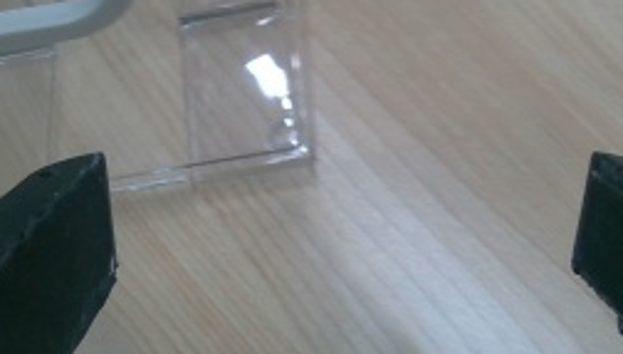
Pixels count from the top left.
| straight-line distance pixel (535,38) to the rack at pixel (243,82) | 12.1 cm. |
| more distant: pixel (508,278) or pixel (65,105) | Pixel (65,105). |
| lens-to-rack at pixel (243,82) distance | 21.6 cm. |
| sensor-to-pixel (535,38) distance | 22.0 cm. |
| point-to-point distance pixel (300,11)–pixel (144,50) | 6.9 cm. |
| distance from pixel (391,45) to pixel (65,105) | 13.6 cm. |
